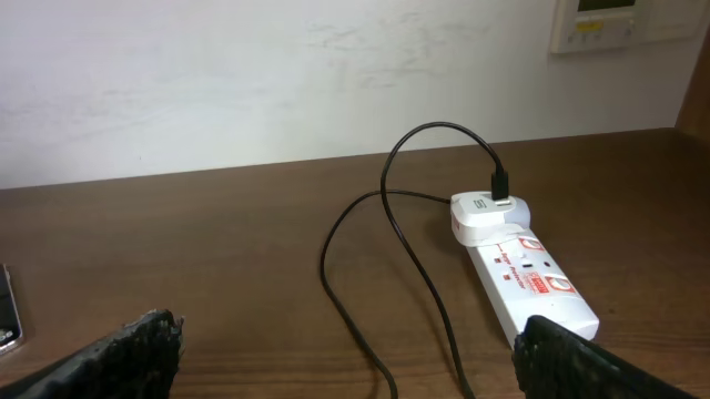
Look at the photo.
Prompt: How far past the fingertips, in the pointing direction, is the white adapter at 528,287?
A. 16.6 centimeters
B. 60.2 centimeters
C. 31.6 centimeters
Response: A

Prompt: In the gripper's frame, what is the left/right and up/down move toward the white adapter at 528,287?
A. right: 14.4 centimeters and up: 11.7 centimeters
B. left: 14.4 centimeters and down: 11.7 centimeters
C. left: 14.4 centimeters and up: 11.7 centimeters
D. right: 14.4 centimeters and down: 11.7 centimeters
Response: D

